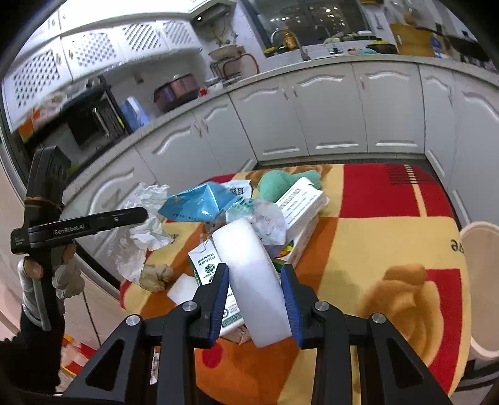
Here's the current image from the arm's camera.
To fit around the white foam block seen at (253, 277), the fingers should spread 3.0cm.
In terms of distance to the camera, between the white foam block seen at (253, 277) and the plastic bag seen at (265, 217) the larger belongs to the plastic bag.
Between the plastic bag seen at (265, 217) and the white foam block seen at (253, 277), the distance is 9.0cm.
